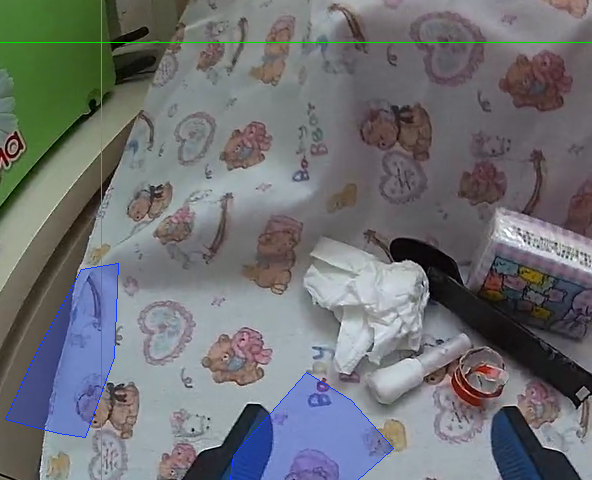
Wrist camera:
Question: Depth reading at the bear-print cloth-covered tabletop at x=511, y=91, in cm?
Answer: 15.2

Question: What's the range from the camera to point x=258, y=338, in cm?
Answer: 19.0

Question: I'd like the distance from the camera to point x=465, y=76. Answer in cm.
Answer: 15.8

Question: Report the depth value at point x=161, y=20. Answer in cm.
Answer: 35.2

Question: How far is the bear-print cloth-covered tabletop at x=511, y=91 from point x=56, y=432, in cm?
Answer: 27.7

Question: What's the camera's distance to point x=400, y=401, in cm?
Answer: 16.0

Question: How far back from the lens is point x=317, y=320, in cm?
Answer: 19.3

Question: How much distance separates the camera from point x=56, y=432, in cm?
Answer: 16.3

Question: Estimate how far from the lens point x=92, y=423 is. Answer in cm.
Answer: 16.4

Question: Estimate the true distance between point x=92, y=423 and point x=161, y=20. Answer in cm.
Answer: 36.8

